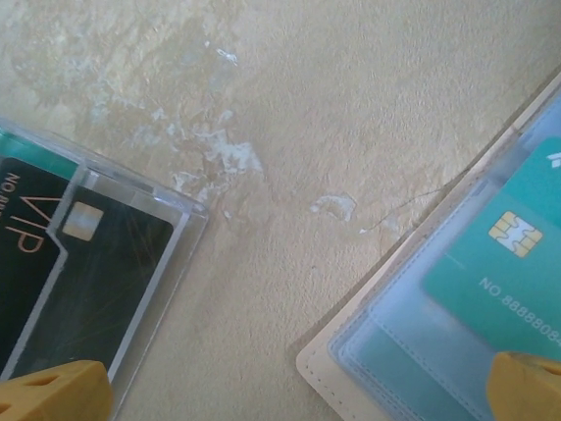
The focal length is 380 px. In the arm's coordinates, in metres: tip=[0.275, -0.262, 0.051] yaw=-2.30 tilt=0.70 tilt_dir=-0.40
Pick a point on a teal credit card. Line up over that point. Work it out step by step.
Teal credit card: at (523, 277)
Where the gripper would land: (321, 356)
Offset right in the image ≈ 0.059 m
Offset up in the image ≈ 0.024 m
Image right, in the arm's axes = (cos(yaw), sin(yaw)) = (cos(-2.30), sin(-2.30)) = (-0.666, -0.746)
Image up, in the arm's axes = (-sin(yaw), cos(yaw)) = (0.746, -0.666)
Move = offset right × image right + offset up × image up = 0.059 × (-0.666, -0.746) + 0.024 × (0.746, -0.666) = (-0.021, -0.060) m
New position = tip + move = (0.275, -0.262) + (-0.021, -0.060) = (0.254, -0.322) m
Distance to move = √((-0.021)² + (-0.060)²) = 0.064 m
Lined up before moving (within 0.02 m)? 0.064 ≥ 0.02, so no
